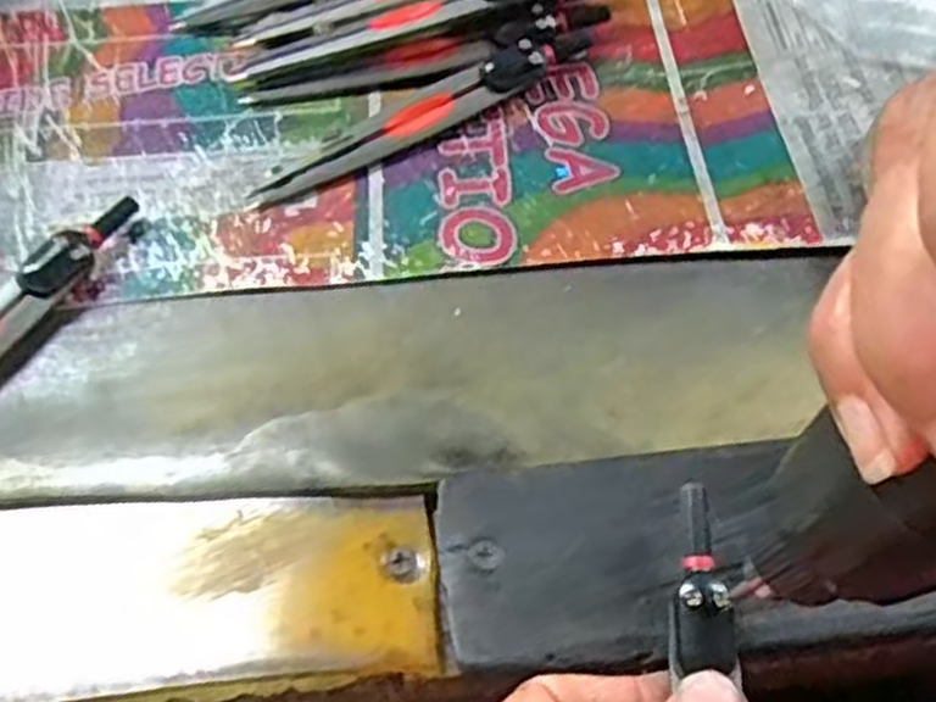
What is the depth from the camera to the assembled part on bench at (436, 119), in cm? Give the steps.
Opposite edges: (248, 202), (588, 33)
Real size across the line of sight ≈ 12.6 cm
Size in the image = √((588 - 248)² + (202 - 33)²) = 380 px
Focal length ≈ 960 px
Distance = focal length · real size / size in the image = 960 · 12.6 / 380 = 31.8 cm
